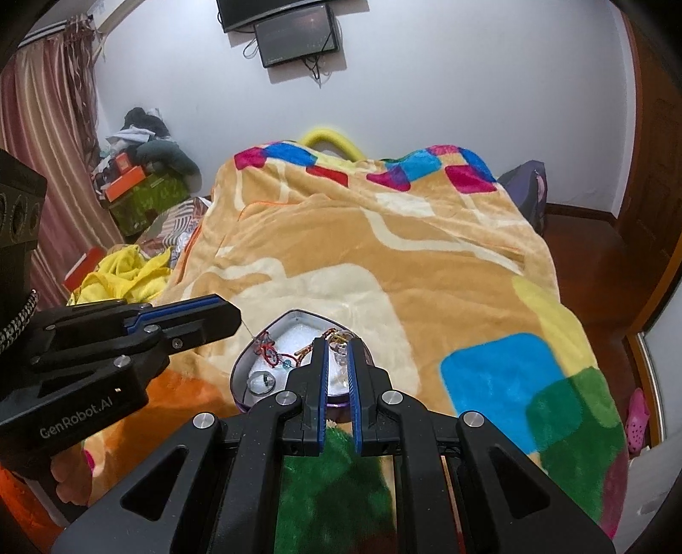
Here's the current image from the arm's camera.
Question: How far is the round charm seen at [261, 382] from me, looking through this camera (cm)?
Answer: Around 17.6 cm

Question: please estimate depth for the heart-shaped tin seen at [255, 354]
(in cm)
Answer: Around 19.2 cm

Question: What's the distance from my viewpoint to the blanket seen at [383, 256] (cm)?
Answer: Around 28.1 cm

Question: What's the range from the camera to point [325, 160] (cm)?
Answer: Around 69.1 cm

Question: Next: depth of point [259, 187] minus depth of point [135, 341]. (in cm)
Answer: Around 48.4 cm

